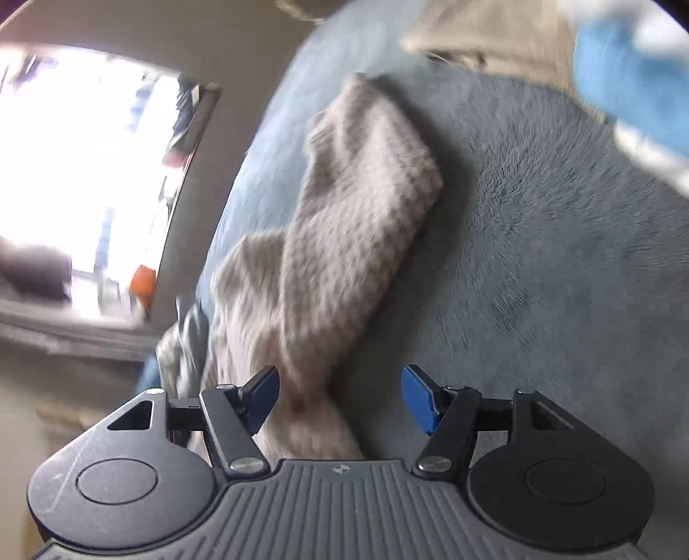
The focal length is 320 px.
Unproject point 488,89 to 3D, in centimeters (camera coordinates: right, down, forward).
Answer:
(10.9, -15.3, 18.5)

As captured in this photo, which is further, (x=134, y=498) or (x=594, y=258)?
(x=594, y=258)

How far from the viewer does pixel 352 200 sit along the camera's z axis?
0.910ft

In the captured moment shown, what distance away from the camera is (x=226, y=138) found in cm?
128.5

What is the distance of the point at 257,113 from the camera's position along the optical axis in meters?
1.255

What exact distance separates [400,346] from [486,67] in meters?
0.222

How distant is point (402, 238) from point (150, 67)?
148.2 cm

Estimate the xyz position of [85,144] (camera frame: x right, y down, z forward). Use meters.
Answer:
(-1.752, -1.026, 1.482)

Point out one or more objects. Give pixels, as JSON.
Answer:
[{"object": "bright window", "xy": [86, 172]}]

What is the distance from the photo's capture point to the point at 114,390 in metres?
1.542

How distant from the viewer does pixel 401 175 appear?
0.722ft

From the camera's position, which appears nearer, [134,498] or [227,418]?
[134,498]

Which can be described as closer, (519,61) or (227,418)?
(227,418)

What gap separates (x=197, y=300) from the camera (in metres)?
0.921

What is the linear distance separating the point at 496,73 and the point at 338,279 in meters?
0.204

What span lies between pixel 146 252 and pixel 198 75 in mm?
1485

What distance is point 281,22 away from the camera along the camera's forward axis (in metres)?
0.997

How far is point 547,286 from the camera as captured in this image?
0.138 meters
